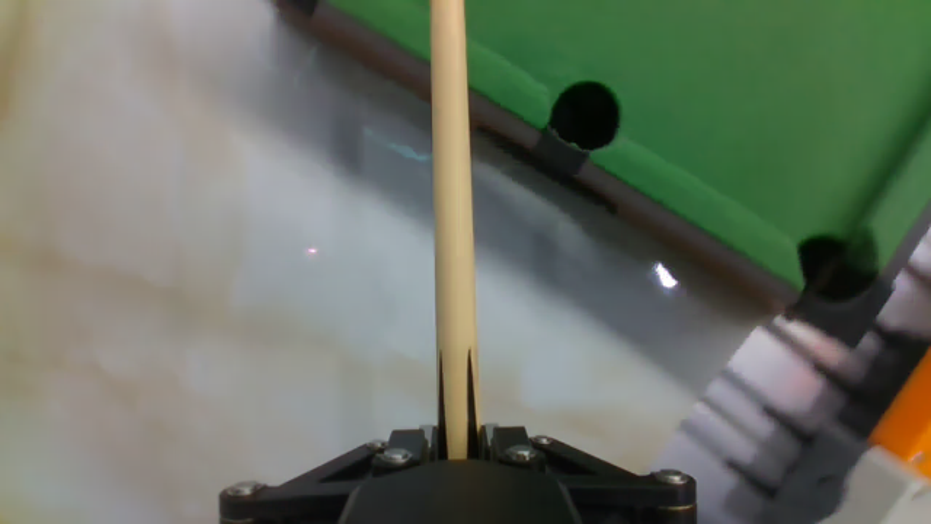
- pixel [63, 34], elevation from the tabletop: 0 centimeters.
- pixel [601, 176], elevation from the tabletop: 7 centimeters.
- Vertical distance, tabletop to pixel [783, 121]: 6 centimeters.
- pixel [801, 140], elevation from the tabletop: 6 centimeters.
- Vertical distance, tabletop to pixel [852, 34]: 6 centimeters.
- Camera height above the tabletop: 39 centimeters.
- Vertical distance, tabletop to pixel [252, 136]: 0 centimeters.
